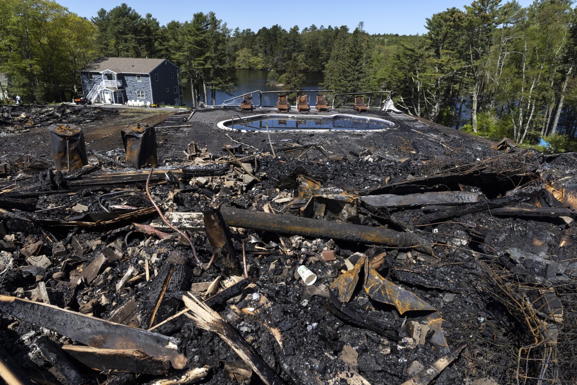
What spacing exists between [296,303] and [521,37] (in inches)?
1508

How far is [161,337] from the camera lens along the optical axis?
123 inches

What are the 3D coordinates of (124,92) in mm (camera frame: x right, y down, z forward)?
(-19217, -11706, 36125)

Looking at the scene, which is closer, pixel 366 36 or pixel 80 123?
pixel 80 123

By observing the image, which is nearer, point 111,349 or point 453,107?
point 111,349

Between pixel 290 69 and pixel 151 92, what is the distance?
25.8 meters

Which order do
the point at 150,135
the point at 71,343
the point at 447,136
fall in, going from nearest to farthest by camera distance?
1. the point at 71,343
2. the point at 150,135
3. the point at 447,136

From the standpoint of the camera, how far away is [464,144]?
42.9 ft

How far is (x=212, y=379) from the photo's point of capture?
289 cm

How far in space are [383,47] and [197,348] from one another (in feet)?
246

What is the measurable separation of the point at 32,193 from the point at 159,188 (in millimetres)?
2458

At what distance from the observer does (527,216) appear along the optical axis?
5.85 meters

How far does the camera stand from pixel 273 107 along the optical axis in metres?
21.6

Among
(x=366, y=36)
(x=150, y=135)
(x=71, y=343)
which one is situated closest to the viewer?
(x=71, y=343)

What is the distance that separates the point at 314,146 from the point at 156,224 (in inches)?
312

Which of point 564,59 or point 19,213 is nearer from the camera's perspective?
point 19,213

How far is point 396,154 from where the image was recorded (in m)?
11.8

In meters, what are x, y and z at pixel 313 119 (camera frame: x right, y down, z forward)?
(1.51, -4.45, 18.89)

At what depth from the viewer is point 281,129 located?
52.6 feet

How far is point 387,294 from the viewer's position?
12.6 ft

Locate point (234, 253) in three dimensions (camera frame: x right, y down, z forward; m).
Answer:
(-0.74, 0.83, 4.22)

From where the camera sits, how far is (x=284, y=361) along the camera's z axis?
3.12 metres

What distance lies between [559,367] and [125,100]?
4203 centimetres
